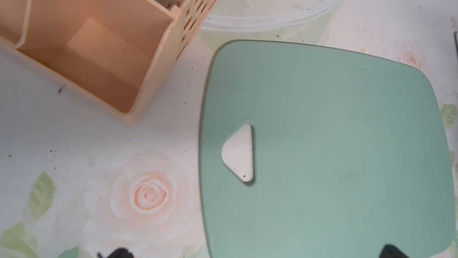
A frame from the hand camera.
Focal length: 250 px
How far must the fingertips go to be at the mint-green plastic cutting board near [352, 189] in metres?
approx. 0.231 metres
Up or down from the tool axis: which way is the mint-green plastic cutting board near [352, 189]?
down
